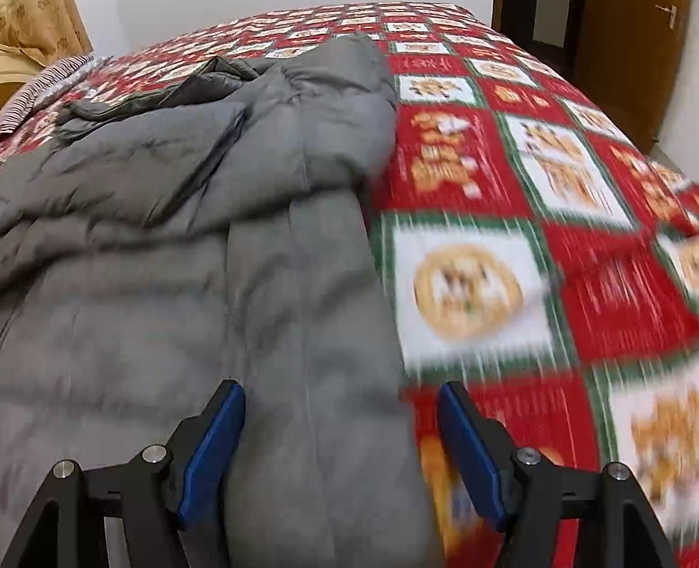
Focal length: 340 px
In the real scene, the spot at (506, 101) and the spot at (555, 160) are separated by 0.110m, point to point.
Straight-line distance, the spot at (519, 452) to the spot at (295, 487): 0.062m.
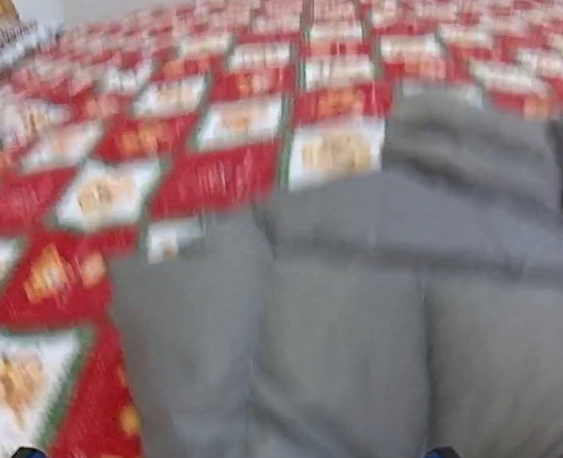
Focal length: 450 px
In the real scene, the spot at (46, 139) and the spot at (489, 258) are separated by 0.458m, point to point.
Straight-line distance, the spot at (408, 198) to the spot at (30, 259): 0.262m.
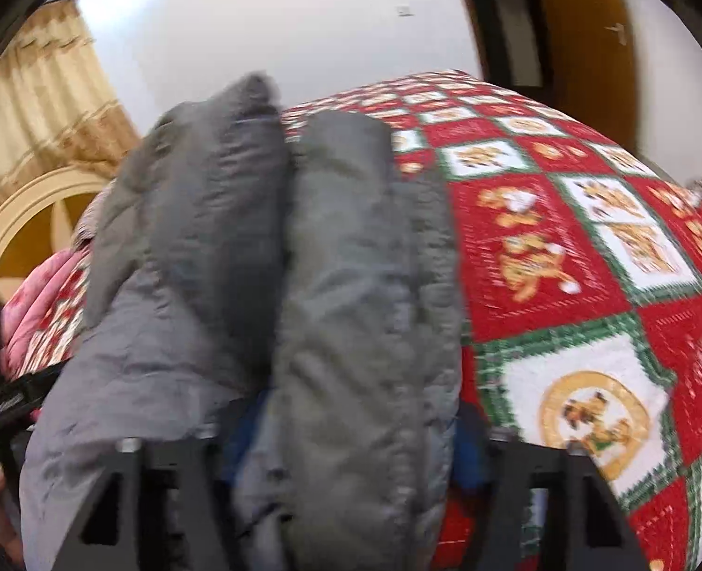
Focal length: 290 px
In the real scene, the spot at (528, 334) and the spot at (383, 73) are separated by 2.093m, point to point.
Straight-line distance, the spot at (501, 455) to the spot at (464, 463): 0.011m.
